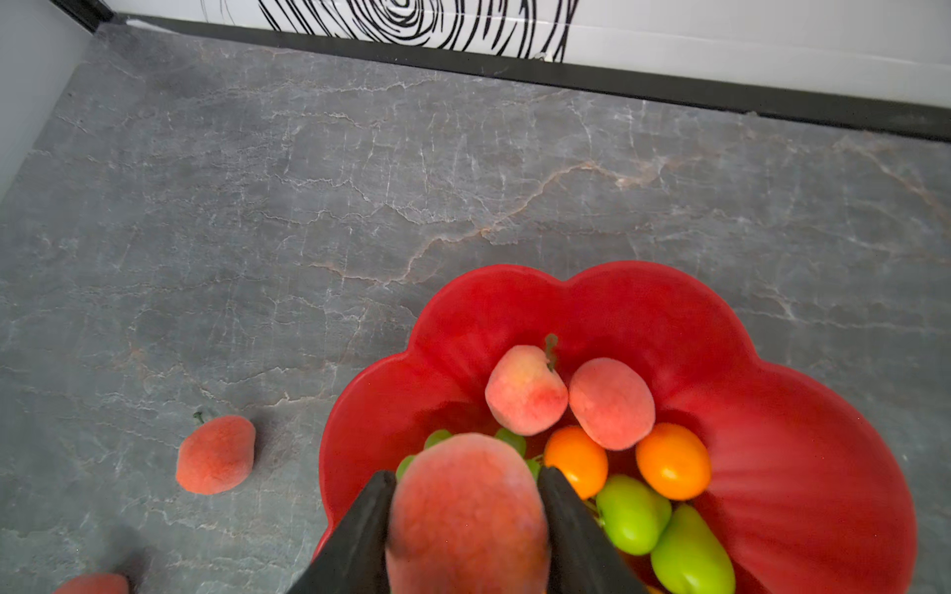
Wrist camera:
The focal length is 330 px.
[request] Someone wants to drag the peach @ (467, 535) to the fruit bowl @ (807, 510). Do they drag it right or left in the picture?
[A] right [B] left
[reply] [A]
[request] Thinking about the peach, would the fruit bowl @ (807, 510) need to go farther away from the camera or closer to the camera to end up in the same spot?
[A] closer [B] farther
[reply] [A]
